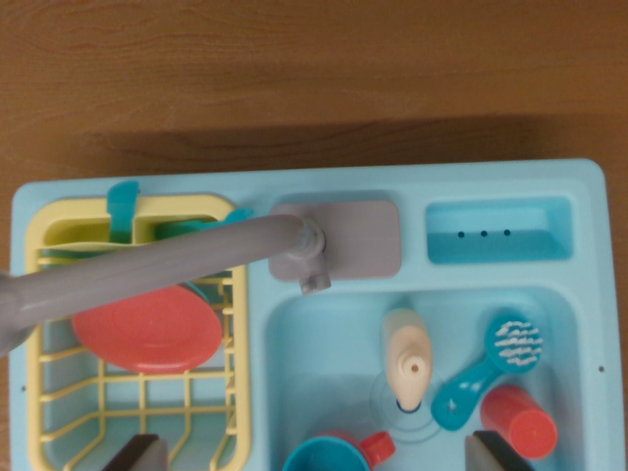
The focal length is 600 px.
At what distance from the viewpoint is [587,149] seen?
488 millimetres

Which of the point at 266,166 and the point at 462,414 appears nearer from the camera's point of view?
the point at 462,414

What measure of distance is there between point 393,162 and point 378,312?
5.03 inches

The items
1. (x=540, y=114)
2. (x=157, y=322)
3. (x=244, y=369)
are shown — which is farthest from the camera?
(x=540, y=114)

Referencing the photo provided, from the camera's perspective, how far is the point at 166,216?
15.39 inches

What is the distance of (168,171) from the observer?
0.50 metres

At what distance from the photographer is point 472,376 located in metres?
0.43

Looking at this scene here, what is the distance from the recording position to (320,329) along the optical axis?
447mm

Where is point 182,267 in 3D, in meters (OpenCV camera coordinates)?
(-0.049, 0.009, 0.215)

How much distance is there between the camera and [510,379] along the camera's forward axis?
1.434 ft

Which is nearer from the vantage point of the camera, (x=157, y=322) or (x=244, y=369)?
(x=244, y=369)

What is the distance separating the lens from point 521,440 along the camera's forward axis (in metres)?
0.39

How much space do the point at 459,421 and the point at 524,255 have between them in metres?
0.13

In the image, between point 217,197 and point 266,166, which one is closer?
point 217,197

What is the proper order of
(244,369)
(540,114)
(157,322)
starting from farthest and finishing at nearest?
(540,114)
(157,322)
(244,369)

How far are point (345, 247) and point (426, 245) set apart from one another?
0.06 metres

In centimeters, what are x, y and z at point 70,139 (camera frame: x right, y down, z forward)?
(-20.6, -8.5, 50.2)

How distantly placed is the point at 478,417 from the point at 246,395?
6.87 inches

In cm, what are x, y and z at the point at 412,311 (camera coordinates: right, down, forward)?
(6.7, 4.9, 42.5)

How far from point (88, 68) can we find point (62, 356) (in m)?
0.24

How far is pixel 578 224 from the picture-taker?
389 millimetres

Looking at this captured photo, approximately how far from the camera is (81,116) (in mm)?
502

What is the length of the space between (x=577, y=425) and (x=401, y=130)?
253 millimetres
